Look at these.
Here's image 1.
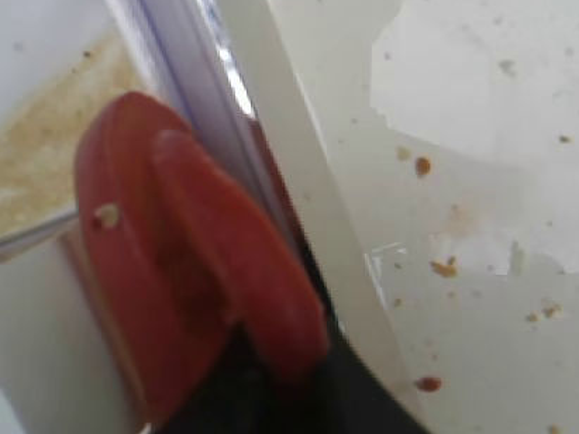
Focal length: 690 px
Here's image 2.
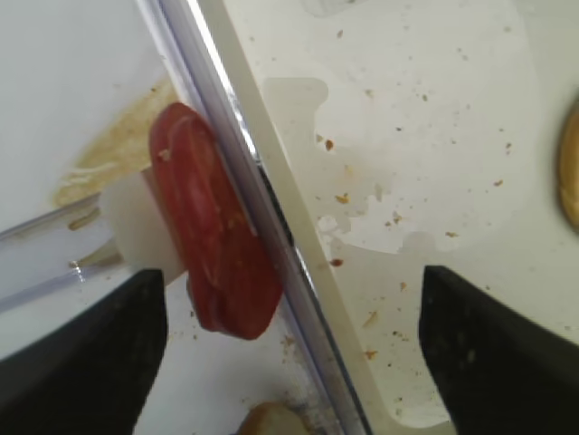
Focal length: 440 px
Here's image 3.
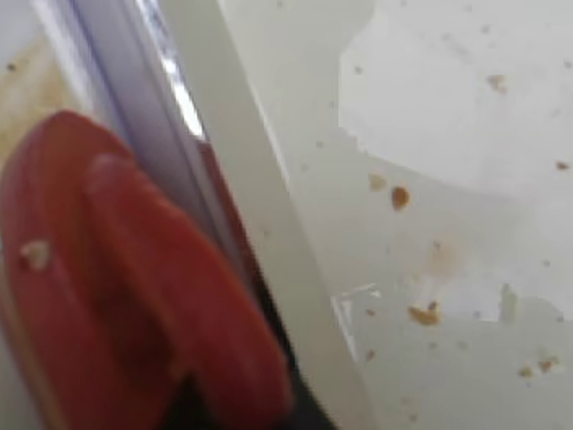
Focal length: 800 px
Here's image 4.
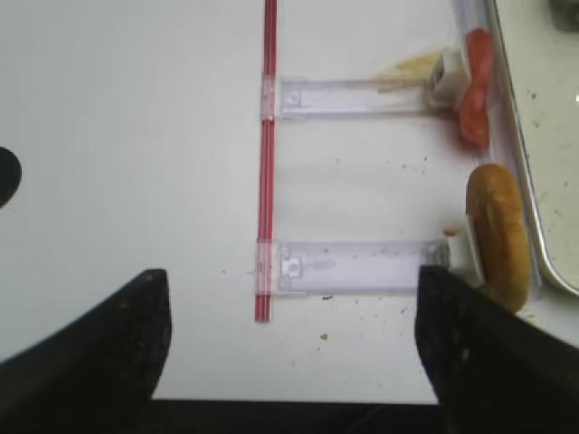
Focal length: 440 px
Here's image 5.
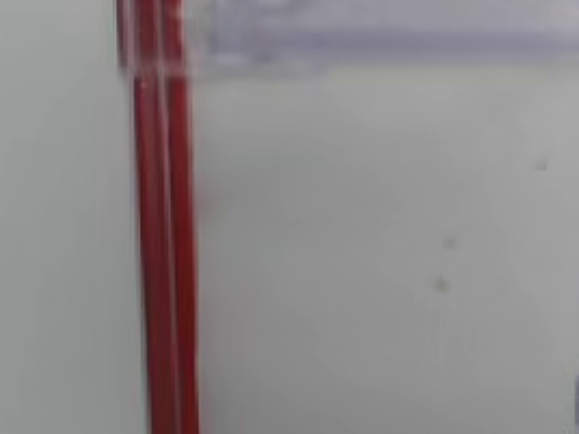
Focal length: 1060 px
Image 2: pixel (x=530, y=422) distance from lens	7.0 centimetres.
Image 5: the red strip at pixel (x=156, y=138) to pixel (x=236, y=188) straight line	1.8 centimetres.
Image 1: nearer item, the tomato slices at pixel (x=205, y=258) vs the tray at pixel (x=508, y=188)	The tomato slices.
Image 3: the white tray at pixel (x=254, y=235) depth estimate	15.9 centimetres.
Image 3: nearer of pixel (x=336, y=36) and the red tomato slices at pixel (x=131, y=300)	The red tomato slices at pixel (x=131, y=300).
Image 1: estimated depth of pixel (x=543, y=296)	16.3 centimetres.
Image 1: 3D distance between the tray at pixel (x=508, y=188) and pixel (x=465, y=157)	1.2 centimetres.
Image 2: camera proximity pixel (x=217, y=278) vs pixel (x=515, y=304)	Pixel (x=217, y=278).
